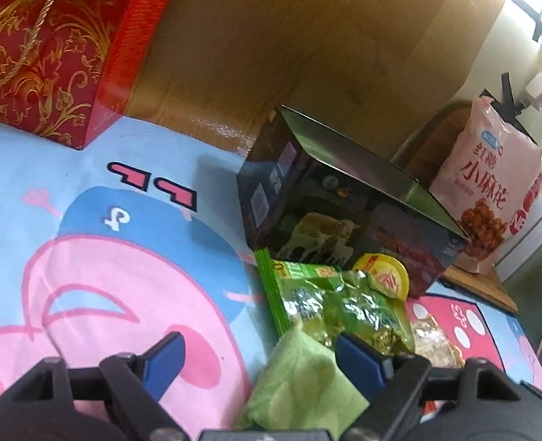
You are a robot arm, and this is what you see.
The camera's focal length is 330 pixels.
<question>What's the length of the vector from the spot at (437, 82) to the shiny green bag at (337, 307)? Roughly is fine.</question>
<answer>13 inches</answer>
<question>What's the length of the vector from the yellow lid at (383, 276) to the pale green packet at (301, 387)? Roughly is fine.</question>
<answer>5 inches</answer>
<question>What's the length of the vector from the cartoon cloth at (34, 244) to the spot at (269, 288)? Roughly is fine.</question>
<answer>6 inches</answer>
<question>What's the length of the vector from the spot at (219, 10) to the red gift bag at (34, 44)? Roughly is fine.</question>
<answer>8 inches</answer>
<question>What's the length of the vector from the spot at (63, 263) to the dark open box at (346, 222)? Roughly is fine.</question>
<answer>7 inches</answer>
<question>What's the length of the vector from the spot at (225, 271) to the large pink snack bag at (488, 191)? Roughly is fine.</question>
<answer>16 inches</answer>
